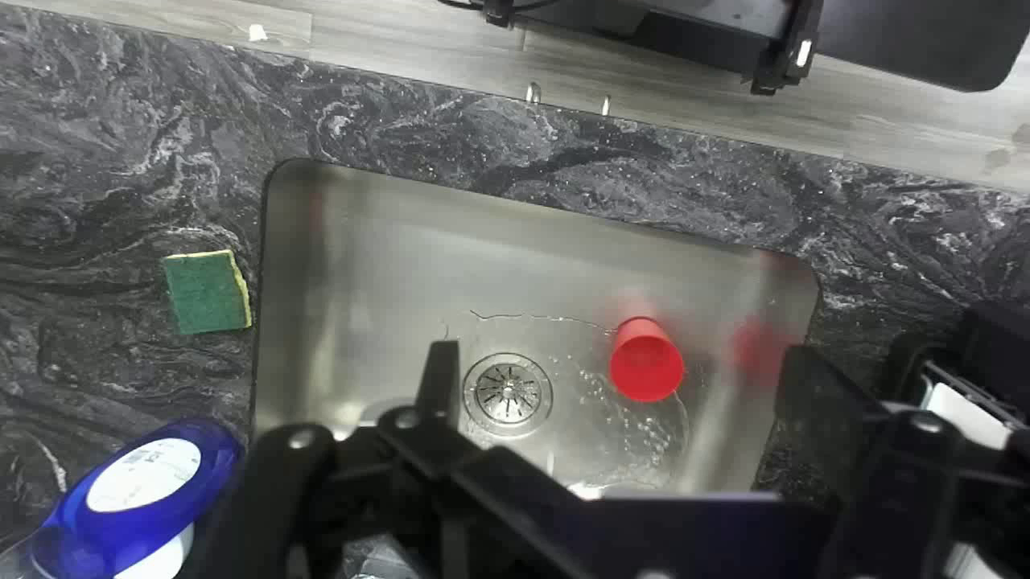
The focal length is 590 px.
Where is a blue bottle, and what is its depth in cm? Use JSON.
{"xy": [141, 486], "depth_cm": 51.9}
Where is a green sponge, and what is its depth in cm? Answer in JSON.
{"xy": [208, 293], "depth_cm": 57.9}
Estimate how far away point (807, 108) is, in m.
1.24
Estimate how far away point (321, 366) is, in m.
0.75
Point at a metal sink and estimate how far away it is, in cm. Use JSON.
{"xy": [442, 257], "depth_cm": 70.1}
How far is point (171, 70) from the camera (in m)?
0.53
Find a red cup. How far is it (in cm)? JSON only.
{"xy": [646, 370], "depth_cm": 63.4}
